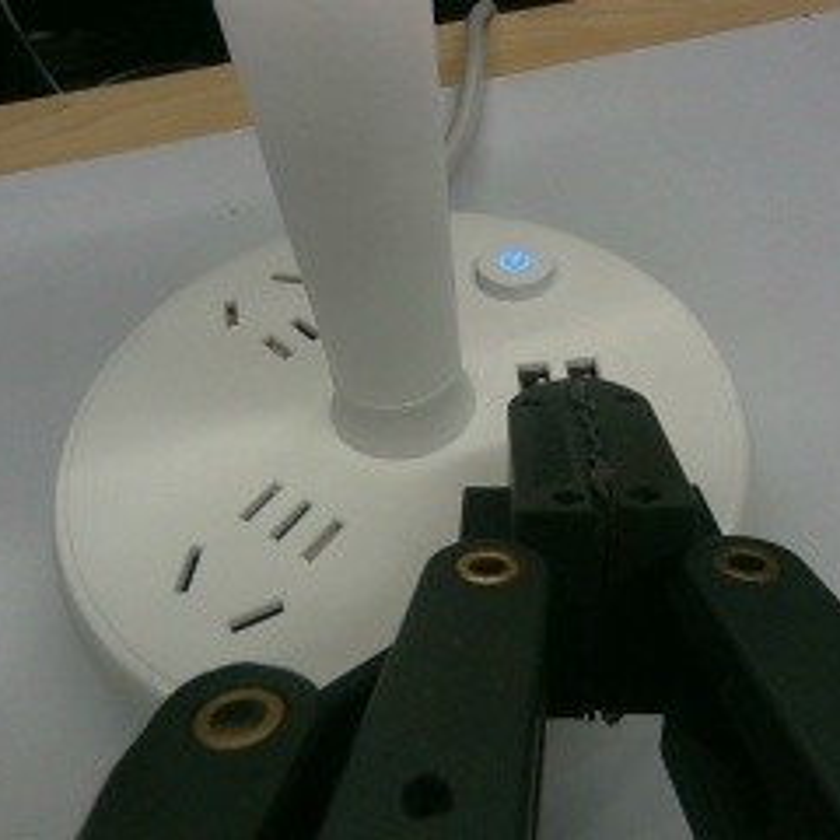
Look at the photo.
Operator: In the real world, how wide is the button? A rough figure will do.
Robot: 15mm.
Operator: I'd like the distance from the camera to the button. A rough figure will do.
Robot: 151mm.
